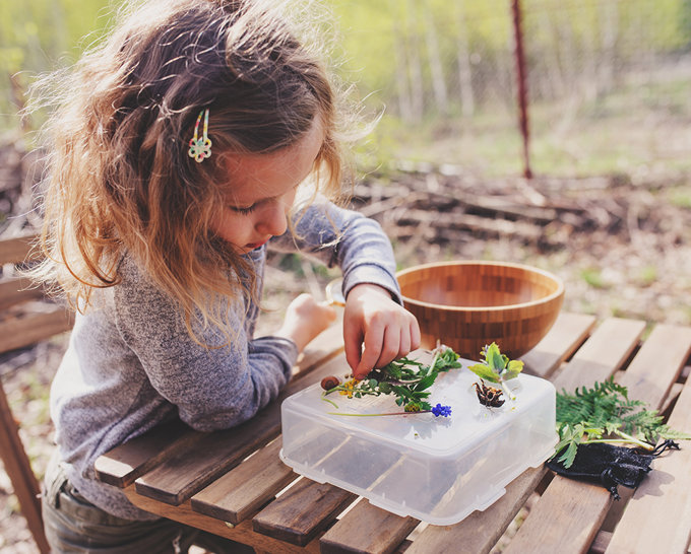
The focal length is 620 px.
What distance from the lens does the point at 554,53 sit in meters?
7.14

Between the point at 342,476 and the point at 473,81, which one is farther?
the point at 473,81

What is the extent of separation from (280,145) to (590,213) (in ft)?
9.87

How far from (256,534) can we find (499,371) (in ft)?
1.27

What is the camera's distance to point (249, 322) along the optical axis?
3.94 feet

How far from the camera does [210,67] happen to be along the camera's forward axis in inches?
30.1

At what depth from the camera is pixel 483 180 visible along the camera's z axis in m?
4.30

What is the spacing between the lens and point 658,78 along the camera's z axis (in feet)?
20.6

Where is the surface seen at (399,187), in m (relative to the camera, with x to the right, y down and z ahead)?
(0.32, -0.53, 3.68)

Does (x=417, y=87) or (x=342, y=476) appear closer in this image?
(x=342, y=476)

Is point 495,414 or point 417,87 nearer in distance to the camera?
point 495,414

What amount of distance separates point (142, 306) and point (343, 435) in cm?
34

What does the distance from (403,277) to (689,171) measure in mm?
3639

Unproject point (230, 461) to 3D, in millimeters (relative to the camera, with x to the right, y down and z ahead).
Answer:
(-169, 270, 909)

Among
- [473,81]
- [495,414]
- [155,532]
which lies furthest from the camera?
[473,81]

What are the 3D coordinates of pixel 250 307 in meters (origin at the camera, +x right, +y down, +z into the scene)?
(-0.19, 0.06, 1.22)

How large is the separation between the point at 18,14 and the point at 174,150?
12.6 meters

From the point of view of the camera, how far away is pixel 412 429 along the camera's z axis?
763 mm

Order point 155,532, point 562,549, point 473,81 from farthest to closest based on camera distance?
point 473,81 → point 155,532 → point 562,549

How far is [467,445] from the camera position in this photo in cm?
72

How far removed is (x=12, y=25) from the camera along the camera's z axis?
35.3 feet

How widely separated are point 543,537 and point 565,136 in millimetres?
5760

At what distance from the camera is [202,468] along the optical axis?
89 centimetres
